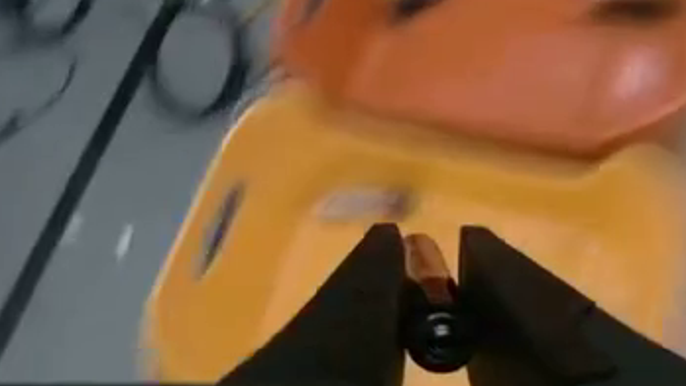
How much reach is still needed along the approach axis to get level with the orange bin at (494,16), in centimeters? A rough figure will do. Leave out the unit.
28

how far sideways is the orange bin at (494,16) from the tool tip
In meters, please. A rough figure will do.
right 0.05

